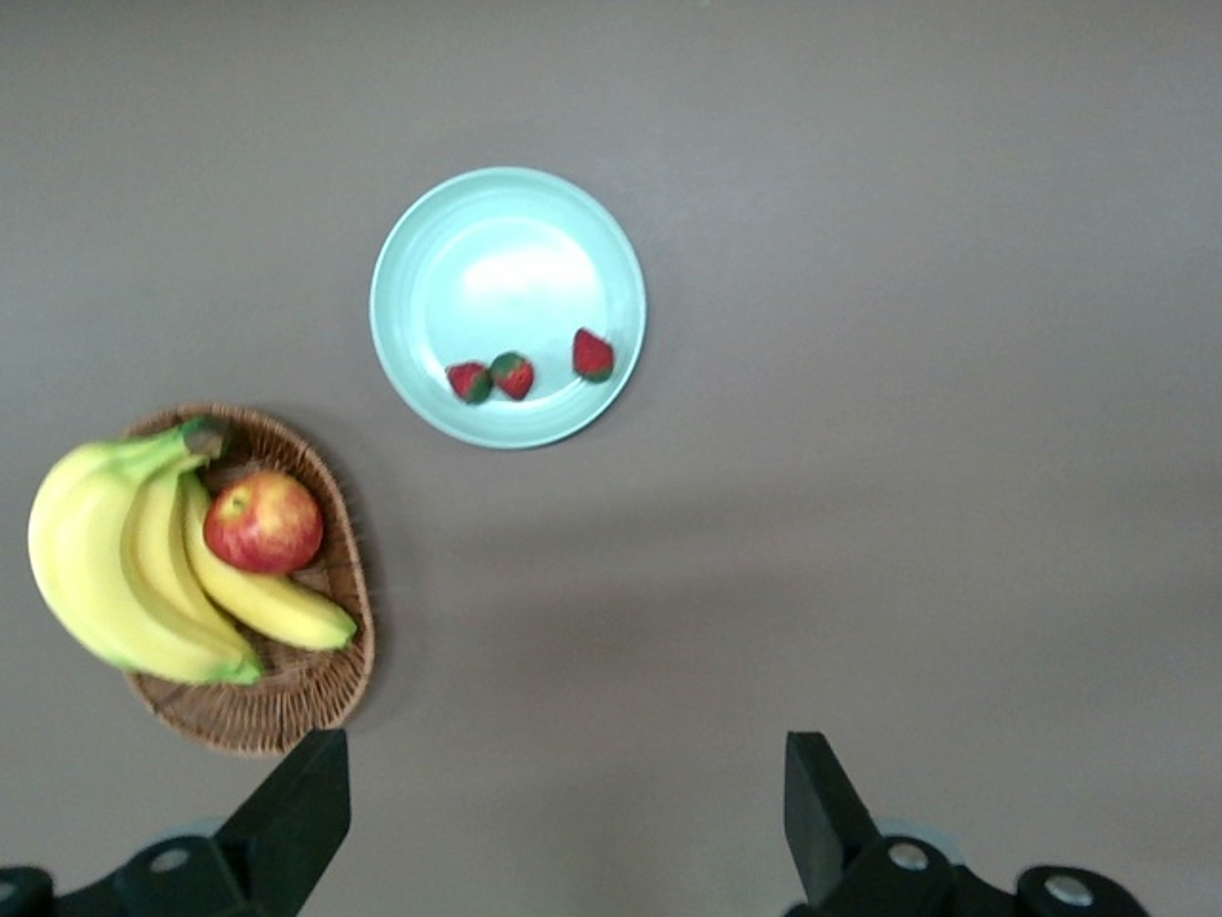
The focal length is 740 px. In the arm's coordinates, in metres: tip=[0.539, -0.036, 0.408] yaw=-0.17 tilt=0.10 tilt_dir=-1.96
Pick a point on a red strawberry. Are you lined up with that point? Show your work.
Red strawberry: at (592, 352)
Going straight down, the gripper lands at: (615, 448)
Gap right in the image ~ -0.014 m
Gap up in the image ~ 0.074 m
Image right, in the arm's axes = (cos(yaw), sin(yaw)) = (cos(-0.17), sin(-0.17)) = (0.986, -0.169)
Image up, in the arm's axes = (-sin(yaw), cos(yaw)) = (0.169, 0.986)
Move = gap right * image right + gap up * image up = -0.014 * (0.986, -0.169) + 0.074 * (0.169, 0.986) = (-0.001, 0.075) m
Goal = tip + move = (0.539, -0.036) + (-0.001, 0.075) = (0.538, 0.039) m
Distance to move = sqrt((-0.001)**2 + 0.075**2) = 0.075 m
Lined up (within 0.02 m)? 0.075 >= 0.02, so no
